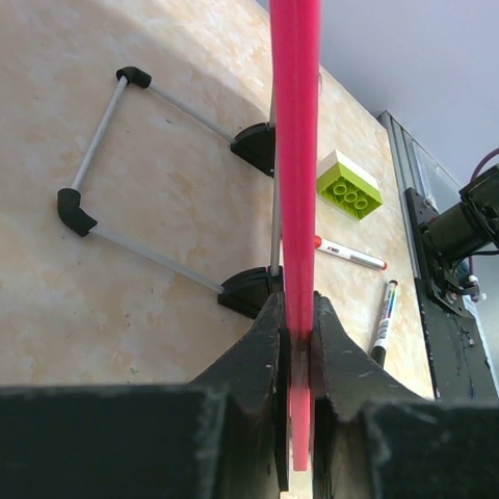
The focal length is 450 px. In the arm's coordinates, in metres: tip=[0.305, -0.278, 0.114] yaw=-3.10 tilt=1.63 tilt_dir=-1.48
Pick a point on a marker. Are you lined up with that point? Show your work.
Marker: at (325, 246)
Where the gripper would land if lowered vertically: (153, 412)
Error right in the image ≈ 0.115 m
Error up in the image ≈ 0.180 m
Image right, in the arm's axes = (cos(yaw), sin(yaw)) = (cos(-3.10), sin(-3.10)) = (-0.999, -0.042)
Image up, in the arm's axes = (-sin(yaw), cos(yaw)) = (0.042, -0.999)
Move = error right · image right + error up · image up = 0.115 · (-0.999, -0.042) + 0.180 · (0.042, -0.999) = (-0.107, -0.185) m
Goal = tip + move = (0.305, -0.278) + (-0.107, -0.185) = (0.198, -0.463) m
Length of the move = √((-0.107)² + (-0.185)²) = 0.214 m
Lined up (within 0.02 m)? 0.214 ≥ 0.02, so no
